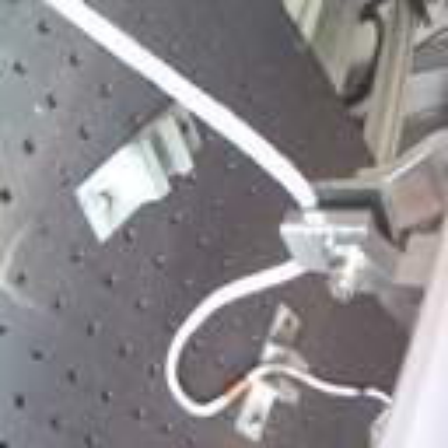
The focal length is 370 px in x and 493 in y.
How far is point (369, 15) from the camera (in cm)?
61.8
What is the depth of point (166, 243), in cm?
24.7
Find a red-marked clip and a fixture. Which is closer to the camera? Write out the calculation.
Red-marked clip: at (271, 376), depth ~ 29.9 cm
Fixture: at (138, 166), depth ~ 21.5 cm
Depths: 21.5 < 29.9
Closer to the camera: fixture
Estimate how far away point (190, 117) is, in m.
0.258
